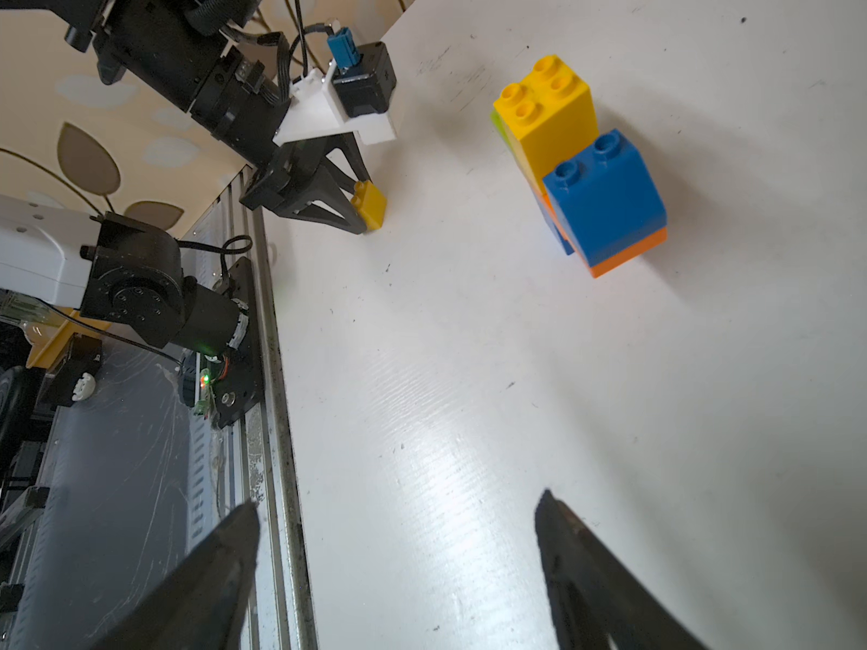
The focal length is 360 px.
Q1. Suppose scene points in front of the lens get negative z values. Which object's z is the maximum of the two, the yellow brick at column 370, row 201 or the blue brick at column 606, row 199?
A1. the blue brick

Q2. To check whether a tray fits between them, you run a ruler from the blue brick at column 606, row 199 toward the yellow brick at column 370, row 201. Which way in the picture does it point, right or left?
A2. left

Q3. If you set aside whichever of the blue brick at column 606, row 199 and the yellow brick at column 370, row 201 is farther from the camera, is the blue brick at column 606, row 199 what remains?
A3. yes

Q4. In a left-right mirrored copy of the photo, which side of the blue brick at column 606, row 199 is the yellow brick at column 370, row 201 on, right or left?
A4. right

